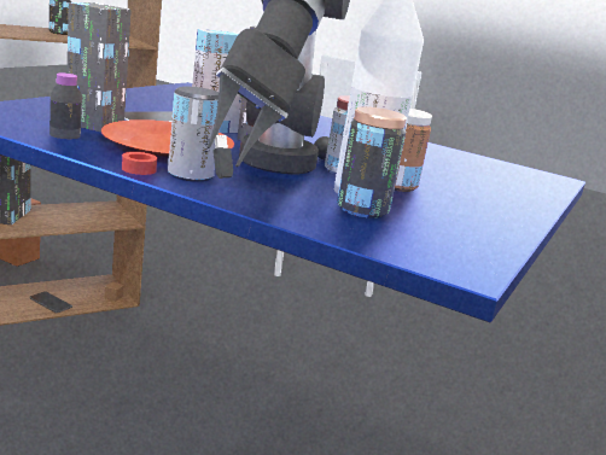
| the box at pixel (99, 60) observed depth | 1.154m |
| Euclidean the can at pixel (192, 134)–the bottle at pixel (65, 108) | 0.249m |
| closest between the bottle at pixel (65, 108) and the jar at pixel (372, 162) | the jar |
